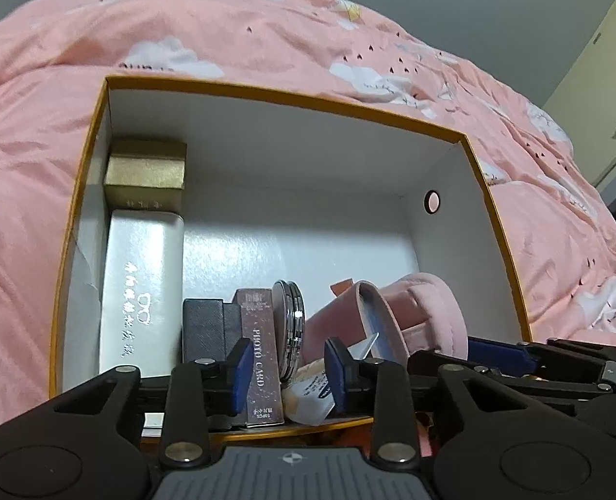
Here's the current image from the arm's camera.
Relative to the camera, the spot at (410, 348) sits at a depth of 202 millimetres.
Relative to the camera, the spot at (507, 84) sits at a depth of 2064 millimetres.
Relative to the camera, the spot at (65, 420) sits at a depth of 58 millimetres.
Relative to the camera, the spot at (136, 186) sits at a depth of 232 millimetres.
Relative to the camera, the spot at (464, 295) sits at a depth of 297 millimetres.
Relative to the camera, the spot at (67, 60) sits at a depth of 347 millimetres.
